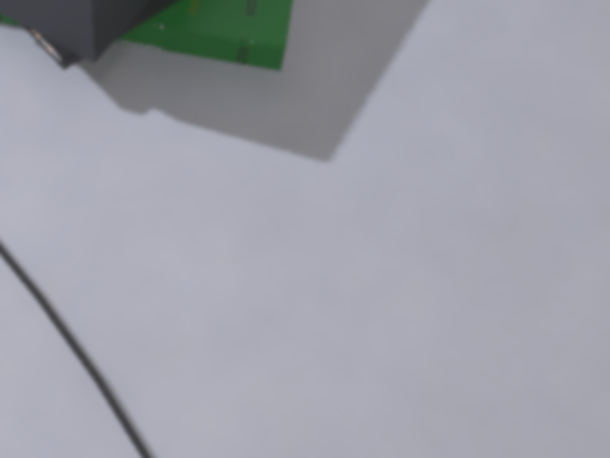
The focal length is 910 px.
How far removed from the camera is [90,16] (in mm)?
453

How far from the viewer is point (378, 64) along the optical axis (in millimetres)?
561

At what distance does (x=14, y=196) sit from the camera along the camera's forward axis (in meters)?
0.478

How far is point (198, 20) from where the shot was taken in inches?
20.73

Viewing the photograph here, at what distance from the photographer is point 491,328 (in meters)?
0.491

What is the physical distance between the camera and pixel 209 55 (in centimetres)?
53.9

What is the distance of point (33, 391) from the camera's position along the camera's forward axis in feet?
1.423

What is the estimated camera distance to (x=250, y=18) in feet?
1.750
